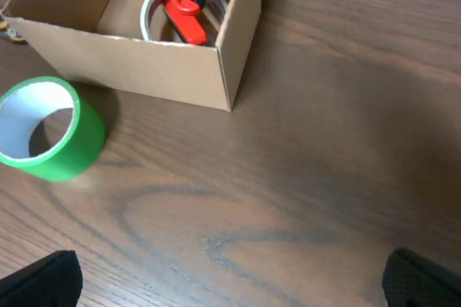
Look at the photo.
The way the red cutter must go, vertically in the frame, to land at the green roll is down.
Since the red cutter won't move, the green roll must go to the right in the image to meet it.
